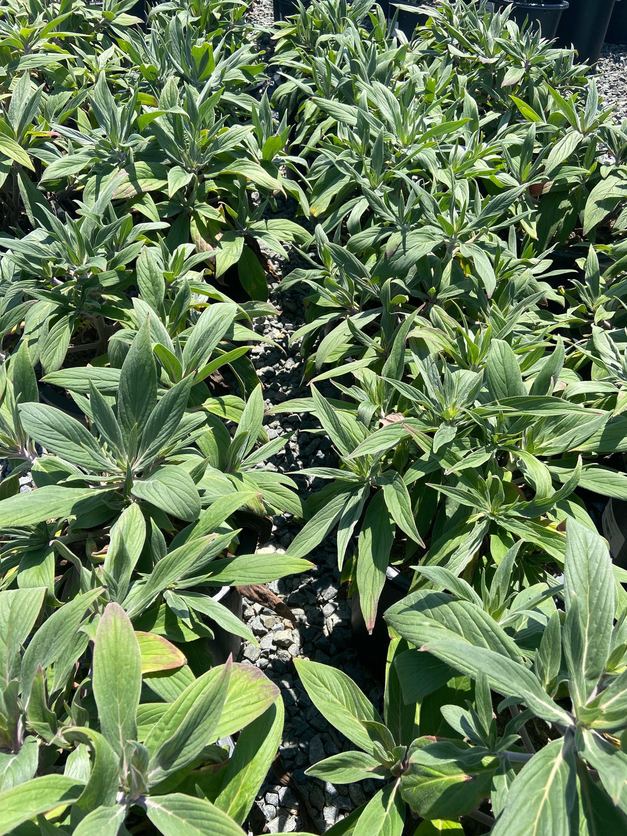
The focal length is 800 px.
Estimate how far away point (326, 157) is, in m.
1.201
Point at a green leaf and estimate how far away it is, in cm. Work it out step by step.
Pixel: (587, 609)
Opposite edges: (583, 705), (587, 529)
Span in the image = sqrt((587 - 583)^2 + (705 - 529)^2) = 176 px
Actual span ≈ 12.3 cm
Depth = focal length * actual span / span in the image = 800 * 12.3 / 176 = 55.9 cm
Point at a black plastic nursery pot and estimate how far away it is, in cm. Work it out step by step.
Pixel: (231, 604)
Opposite edges: (218, 664), (248, 528)
Span in the image = sqrt((248 - 218)^2 + (664 - 528)^2) = 139 px
Actual span ≈ 14.4 cm
Depth = focal length * actual span / span in the image = 800 * 14.4 / 139 = 82.9 cm
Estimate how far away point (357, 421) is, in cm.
83.4
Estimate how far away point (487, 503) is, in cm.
74.7
